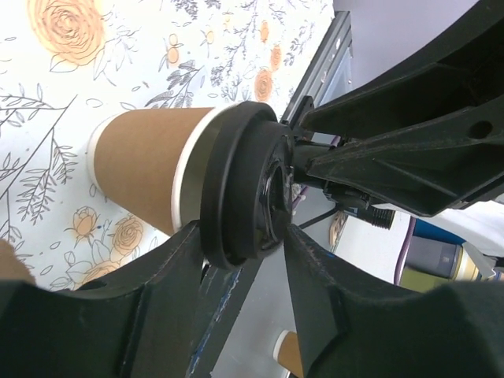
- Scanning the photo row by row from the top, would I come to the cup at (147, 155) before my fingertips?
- yes
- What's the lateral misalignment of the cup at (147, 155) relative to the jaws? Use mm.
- 48 mm left
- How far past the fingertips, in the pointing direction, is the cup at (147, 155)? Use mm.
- approximately 30 mm
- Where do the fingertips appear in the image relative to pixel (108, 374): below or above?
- above
